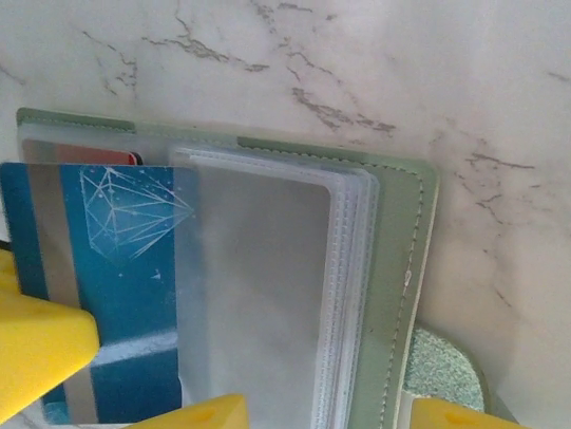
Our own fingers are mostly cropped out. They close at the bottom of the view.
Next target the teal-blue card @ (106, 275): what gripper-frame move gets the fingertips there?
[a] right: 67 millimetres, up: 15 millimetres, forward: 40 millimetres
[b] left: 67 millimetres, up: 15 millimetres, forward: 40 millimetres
b
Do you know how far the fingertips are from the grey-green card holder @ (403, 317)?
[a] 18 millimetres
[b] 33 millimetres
b
